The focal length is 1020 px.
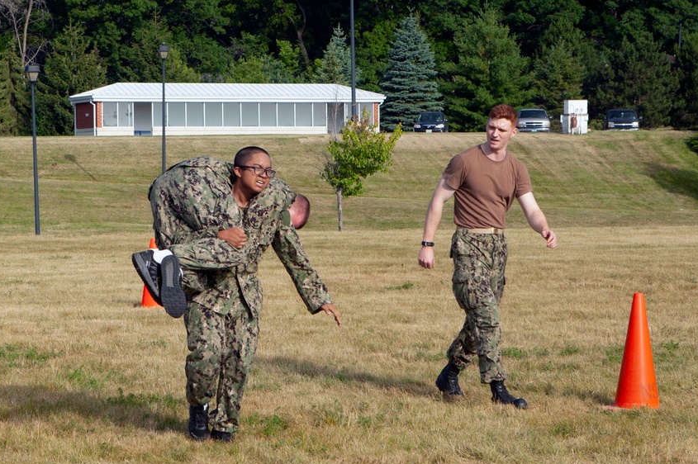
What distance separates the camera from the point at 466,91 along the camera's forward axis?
234ft

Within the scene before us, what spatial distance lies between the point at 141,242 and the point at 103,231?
683cm

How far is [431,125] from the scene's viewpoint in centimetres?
6454

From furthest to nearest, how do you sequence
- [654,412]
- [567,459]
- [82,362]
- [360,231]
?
[360,231] > [82,362] > [654,412] > [567,459]

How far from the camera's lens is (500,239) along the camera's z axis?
737 cm

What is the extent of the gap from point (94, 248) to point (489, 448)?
18.4 m

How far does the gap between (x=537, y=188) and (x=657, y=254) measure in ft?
100.0

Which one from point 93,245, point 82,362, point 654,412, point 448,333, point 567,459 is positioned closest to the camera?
point 567,459

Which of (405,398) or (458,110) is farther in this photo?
(458,110)

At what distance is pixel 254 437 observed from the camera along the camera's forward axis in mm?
6394

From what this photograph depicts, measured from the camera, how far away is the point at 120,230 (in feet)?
106

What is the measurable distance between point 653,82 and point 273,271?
58742 mm

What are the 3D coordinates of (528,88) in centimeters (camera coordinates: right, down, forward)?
(1315, -1052, 7499)

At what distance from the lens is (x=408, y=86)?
236 feet

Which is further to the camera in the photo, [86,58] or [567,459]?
[86,58]

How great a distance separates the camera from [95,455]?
5.97m

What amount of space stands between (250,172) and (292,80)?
74.0m

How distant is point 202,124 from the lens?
6380 cm

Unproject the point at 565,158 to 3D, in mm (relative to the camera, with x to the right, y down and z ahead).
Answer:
(11962, -4085, 56442)

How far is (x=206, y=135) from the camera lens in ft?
197

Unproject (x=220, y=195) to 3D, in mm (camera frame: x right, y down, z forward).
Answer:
(-741, -213, 5887)

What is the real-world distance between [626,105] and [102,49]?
39.5 meters
